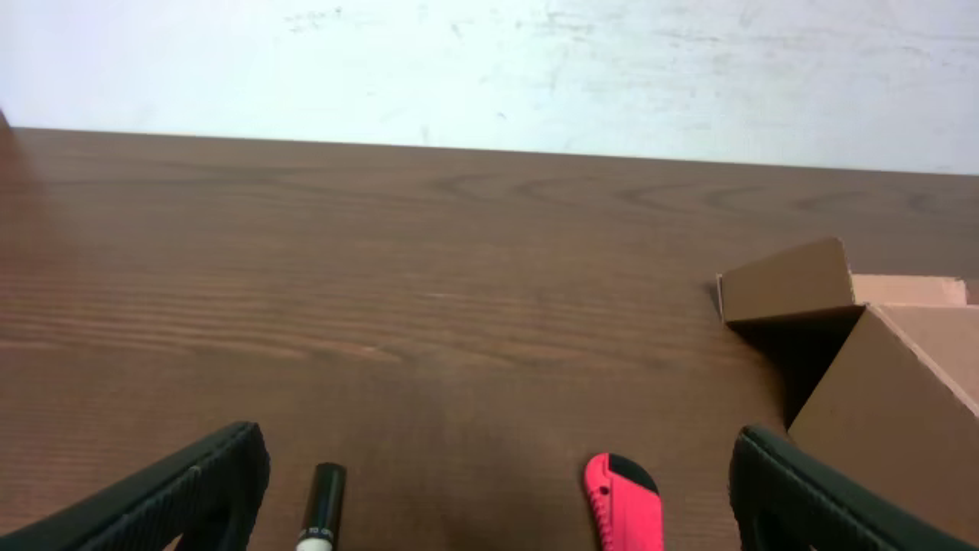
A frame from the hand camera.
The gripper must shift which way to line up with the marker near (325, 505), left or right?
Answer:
Left
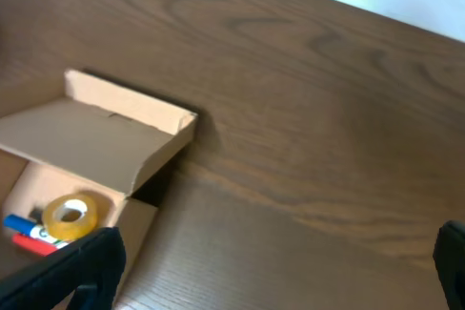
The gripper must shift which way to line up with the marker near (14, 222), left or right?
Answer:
Left
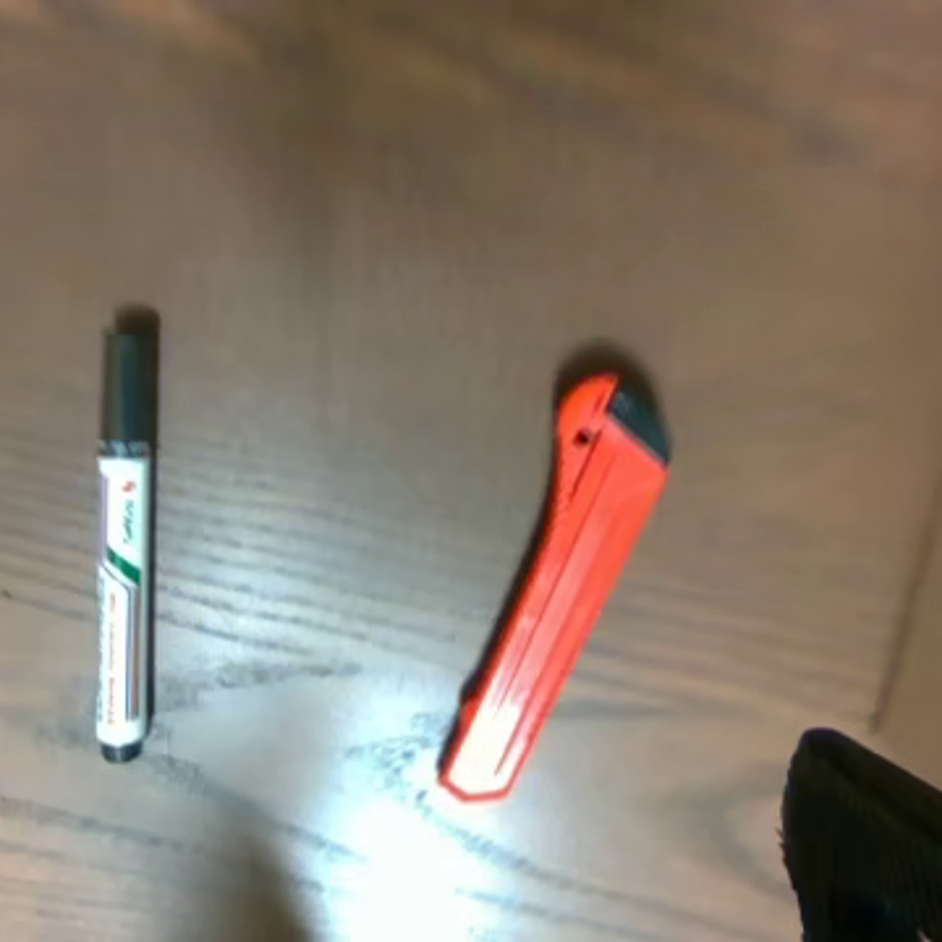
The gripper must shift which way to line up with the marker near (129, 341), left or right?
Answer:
Left
